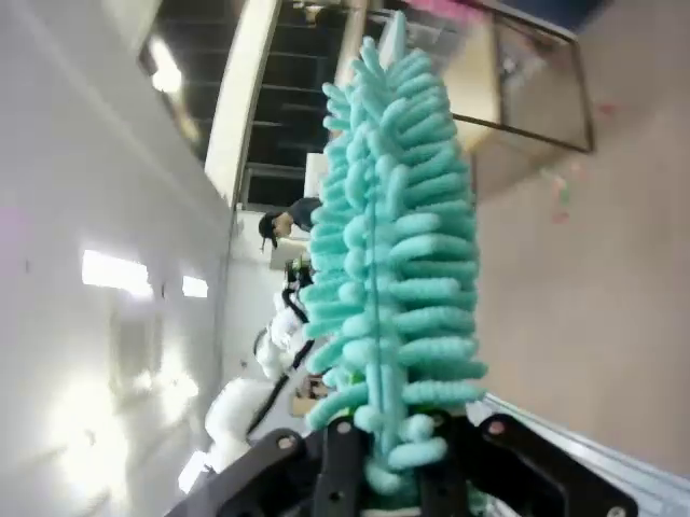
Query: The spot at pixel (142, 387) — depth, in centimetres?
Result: 288.5 centimetres
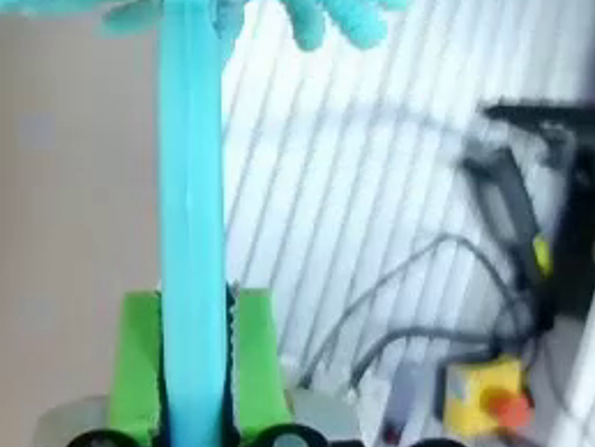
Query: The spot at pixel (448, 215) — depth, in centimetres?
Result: 89.2 centimetres
